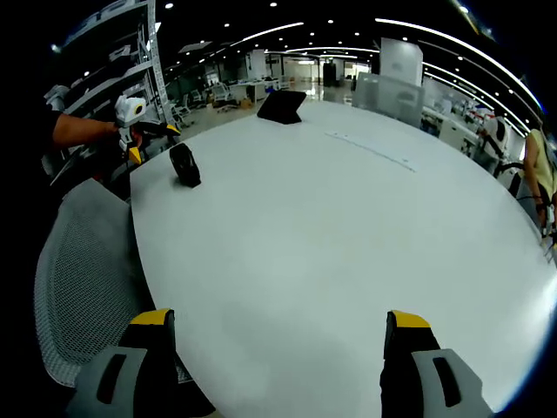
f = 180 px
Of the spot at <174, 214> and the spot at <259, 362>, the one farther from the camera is the spot at <174, 214>.
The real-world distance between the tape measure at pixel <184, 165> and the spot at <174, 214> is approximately 11 cm.
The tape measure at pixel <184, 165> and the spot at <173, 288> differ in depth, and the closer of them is the spot at <173, 288>.
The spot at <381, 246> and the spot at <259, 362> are 22 cm apart.
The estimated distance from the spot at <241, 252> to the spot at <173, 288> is 11 cm.
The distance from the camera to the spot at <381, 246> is 23 cm.
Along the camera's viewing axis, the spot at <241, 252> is 24 cm out.
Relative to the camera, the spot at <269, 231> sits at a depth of 27 cm.
